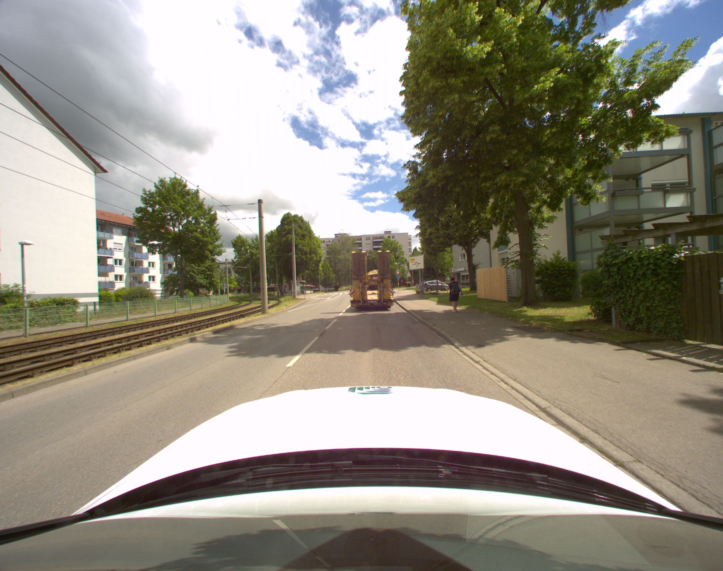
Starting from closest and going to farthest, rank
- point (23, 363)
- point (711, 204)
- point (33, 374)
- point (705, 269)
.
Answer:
point (705, 269) < point (33, 374) < point (23, 363) < point (711, 204)

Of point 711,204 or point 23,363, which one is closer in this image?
point 23,363

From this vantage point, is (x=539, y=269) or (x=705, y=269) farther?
(x=539, y=269)

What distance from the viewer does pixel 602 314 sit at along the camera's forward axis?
768 centimetres

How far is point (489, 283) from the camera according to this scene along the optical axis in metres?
16.3

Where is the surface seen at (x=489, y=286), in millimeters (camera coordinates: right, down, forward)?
(7422, 154, 16314)

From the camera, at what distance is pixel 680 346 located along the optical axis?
4991 millimetres

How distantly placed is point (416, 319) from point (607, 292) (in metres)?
6.54

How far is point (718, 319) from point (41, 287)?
103 ft

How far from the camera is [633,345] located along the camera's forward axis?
17.4 ft

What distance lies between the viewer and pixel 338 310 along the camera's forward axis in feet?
55.4

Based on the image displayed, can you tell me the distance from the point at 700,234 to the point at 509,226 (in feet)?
26.6

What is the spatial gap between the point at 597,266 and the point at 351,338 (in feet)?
22.0

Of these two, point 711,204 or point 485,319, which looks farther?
point 711,204

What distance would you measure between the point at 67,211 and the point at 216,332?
21.3 m

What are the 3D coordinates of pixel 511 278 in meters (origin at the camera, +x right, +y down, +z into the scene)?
(8.41, -0.33, 15.72)

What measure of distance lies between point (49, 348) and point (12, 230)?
1557 centimetres

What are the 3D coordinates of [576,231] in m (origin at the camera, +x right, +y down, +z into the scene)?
(11.40, -2.83, 14.71)

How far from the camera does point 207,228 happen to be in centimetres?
3455

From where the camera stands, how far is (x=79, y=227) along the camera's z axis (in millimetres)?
20845

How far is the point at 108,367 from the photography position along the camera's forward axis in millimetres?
5379

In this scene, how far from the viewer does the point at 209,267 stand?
1558 inches

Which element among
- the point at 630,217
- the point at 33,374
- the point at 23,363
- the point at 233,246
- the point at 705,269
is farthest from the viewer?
the point at 233,246
